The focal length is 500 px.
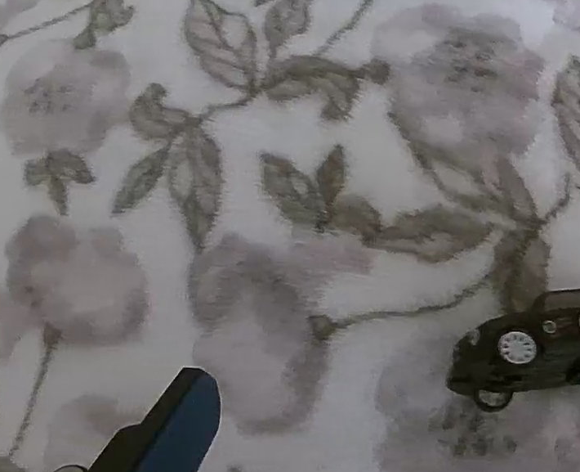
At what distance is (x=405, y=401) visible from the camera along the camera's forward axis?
0.497ft

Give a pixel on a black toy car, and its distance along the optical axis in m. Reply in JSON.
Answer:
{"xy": [566, 348], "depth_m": 0.119}

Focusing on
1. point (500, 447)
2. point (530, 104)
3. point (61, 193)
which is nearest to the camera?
point (500, 447)

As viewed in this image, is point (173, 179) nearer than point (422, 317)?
No

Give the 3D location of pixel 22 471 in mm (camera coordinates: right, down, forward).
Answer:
(-114, 91, 166)

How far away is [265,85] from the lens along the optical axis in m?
0.184

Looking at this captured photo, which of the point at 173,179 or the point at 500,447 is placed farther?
the point at 173,179

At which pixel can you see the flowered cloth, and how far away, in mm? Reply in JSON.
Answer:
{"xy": [333, 39], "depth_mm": 184}

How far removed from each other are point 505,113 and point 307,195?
0.257 feet

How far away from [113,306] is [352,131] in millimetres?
106

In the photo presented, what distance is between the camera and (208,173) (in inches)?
7.05

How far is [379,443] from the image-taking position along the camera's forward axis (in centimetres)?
15.0

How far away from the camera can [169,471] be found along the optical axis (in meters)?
0.092

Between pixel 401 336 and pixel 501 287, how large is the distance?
0.122 ft

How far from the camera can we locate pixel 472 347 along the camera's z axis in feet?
0.421

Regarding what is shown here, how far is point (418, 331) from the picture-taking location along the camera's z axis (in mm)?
156

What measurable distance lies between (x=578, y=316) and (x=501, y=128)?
7.6 centimetres

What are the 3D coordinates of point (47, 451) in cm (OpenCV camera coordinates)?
(-9.9, 8.0, 16.6)

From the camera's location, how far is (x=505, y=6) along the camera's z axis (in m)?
0.177
